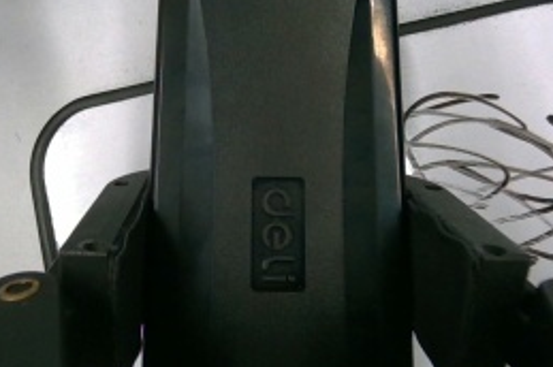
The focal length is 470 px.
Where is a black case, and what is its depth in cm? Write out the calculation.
Location: (278, 267)
Opposite edges: (152, 180), (400, 180)
Span in pixels = 400 - 152 = 248 px
Real span ≈ 4.2 cm
Depth = focal length · real span / span in pixels = 470 · 4.2 / 248 = 8.0 cm
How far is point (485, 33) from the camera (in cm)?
12.5
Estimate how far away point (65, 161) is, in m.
0.121
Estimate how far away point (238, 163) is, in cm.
8.0
